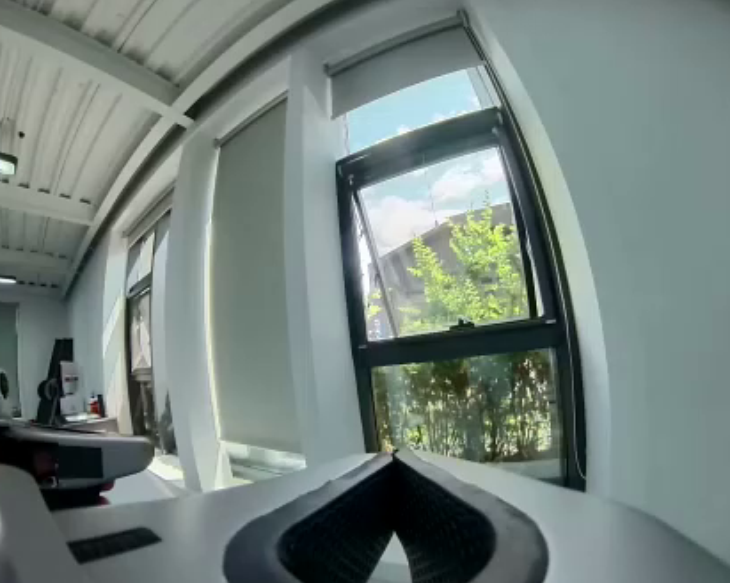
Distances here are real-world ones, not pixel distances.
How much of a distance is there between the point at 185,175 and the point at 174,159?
41.3cm

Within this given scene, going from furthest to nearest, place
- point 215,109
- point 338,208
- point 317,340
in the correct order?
point 215,109, point 338,208, point 317,340

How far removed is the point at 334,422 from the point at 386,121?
1.377 meters

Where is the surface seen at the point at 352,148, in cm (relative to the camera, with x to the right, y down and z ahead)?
(-7.4, -73.9, 133.0)

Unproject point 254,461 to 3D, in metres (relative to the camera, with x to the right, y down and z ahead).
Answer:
(-0.665, 0.965, 1.352)

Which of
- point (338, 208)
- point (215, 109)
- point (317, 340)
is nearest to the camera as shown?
point (317, 340)

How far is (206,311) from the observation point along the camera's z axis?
141.7cm

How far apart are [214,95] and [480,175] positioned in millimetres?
1748

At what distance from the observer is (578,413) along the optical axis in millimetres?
609

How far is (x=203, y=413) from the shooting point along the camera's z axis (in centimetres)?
124.1

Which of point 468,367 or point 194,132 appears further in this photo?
point 194,132

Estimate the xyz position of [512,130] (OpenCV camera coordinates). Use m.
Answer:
(0.519, -0.603, 0.832)

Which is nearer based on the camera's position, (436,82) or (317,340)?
(317,340)

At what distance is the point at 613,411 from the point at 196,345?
5.628ft

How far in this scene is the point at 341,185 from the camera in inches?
45.40

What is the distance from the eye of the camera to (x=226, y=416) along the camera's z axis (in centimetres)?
123.9

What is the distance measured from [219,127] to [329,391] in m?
1.768

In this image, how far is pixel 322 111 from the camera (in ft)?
3.772

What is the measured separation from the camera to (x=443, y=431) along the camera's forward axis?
940 mm

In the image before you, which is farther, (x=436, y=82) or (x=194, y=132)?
(x=194, y=132)

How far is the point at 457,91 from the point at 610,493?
64.03 inches

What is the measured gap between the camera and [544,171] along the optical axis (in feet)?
2.213

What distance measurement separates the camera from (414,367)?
101.9 cm
